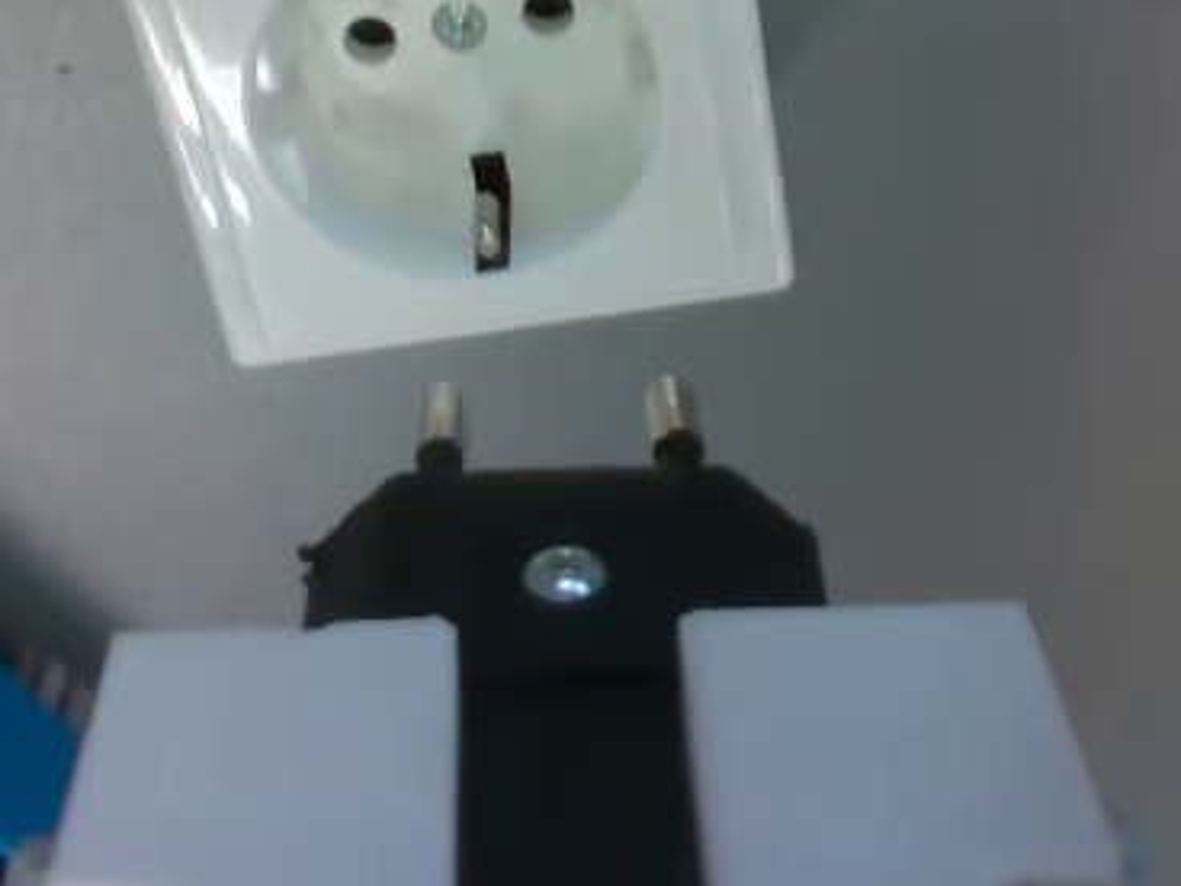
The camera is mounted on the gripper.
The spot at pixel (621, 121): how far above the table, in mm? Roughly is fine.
46 millimeters
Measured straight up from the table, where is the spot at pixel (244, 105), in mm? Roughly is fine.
52 millimeters
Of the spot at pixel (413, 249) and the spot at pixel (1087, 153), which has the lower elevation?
The spot at pixel (1087, 153)
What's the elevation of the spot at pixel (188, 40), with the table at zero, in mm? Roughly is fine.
53 millimeters
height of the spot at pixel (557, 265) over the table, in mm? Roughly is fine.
53 millimeters
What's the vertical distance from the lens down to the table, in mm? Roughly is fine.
222 millimeters
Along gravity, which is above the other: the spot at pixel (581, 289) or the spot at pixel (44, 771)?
The spot at pixel (581, 289)
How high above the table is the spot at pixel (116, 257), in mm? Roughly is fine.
0 millimeters
